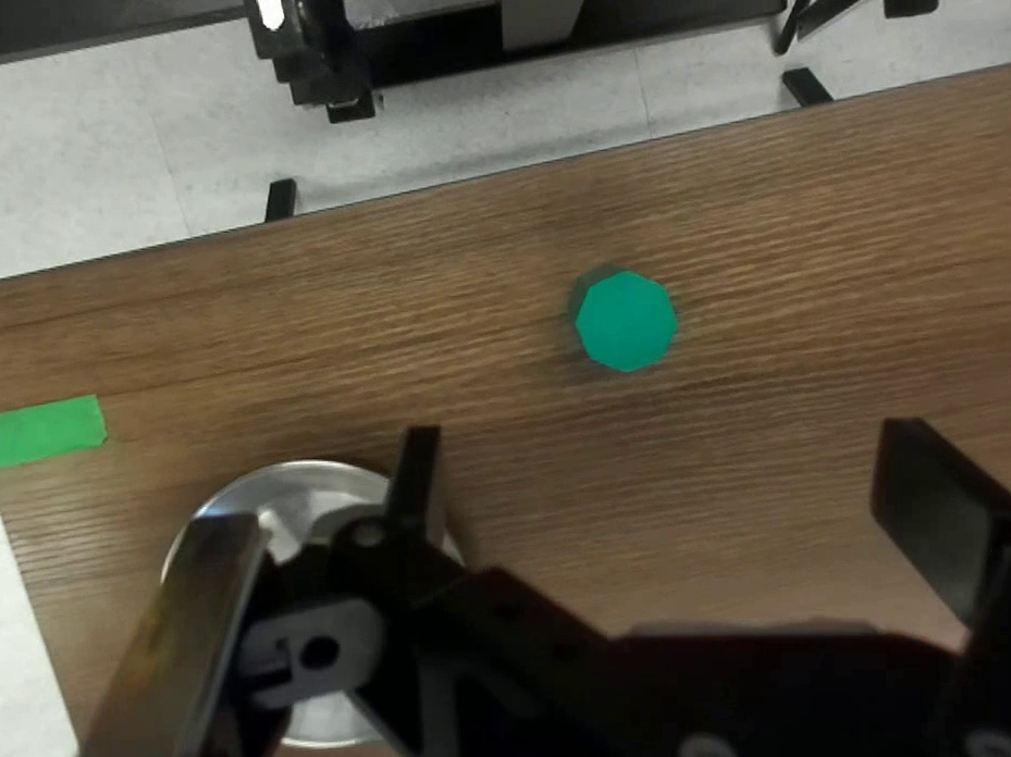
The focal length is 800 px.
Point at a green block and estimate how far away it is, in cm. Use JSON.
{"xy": [624, 312], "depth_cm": 32.2}
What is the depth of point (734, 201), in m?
0.355
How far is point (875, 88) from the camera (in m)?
1.027
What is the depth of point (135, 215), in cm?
106.9
